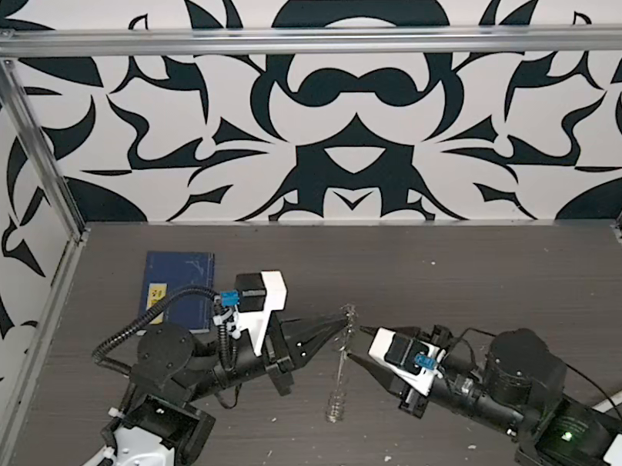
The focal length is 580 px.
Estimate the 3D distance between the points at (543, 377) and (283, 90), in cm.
72.7
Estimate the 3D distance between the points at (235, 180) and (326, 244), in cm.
23.6
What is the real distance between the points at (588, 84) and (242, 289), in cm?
80.4
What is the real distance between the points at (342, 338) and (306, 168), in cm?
58.1
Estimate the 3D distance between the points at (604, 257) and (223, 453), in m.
0.869
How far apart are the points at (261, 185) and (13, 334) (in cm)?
53.8
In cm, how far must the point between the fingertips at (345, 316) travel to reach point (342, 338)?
2.6
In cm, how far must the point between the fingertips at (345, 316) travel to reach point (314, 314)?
3.7
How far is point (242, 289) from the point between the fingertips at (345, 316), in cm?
14.6
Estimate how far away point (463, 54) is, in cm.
99.5
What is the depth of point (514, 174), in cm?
118.7
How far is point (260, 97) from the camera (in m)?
1.050
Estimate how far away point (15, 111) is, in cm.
102.1
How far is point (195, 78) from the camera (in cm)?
101.4
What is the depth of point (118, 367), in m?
0.549
